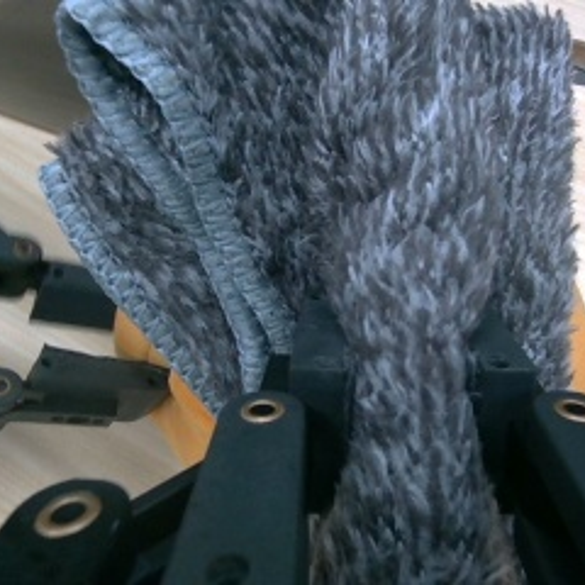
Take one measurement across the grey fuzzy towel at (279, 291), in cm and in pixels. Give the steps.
Real size ≈ 9.6 cm
Opposite edges: (108, 291), (571, 291)
Apparent size = 571 − 108 = 463 px
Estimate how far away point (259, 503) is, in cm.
5.5
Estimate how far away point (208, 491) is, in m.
0.057
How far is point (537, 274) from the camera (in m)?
0.108
